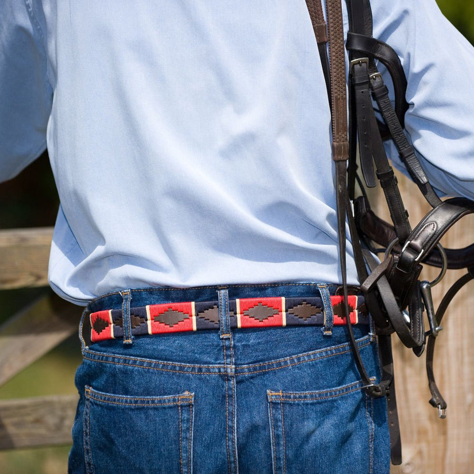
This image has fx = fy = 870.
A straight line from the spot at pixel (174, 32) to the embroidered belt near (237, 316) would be 34.1cm long.
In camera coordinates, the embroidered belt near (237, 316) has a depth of 102.0cm.
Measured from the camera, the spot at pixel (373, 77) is 109.8cm away.
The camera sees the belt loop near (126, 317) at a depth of 102.8cm.
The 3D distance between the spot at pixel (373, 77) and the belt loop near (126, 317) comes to 43.1cm.
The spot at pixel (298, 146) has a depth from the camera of 105.7cm.
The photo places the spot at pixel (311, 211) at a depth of 104.2cm.
